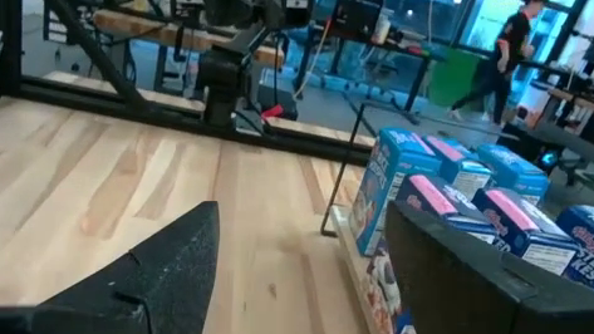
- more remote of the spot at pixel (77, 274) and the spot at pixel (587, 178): spot at pixel (587, 178)
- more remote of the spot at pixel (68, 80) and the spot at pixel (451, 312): spot at pixel (68, 80)
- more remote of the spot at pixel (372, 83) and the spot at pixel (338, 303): spot at pixel (372, 83)
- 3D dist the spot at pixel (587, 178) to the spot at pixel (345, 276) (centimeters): 375.7
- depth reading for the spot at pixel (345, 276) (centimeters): 47.0
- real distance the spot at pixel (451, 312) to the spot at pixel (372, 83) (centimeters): 484.0
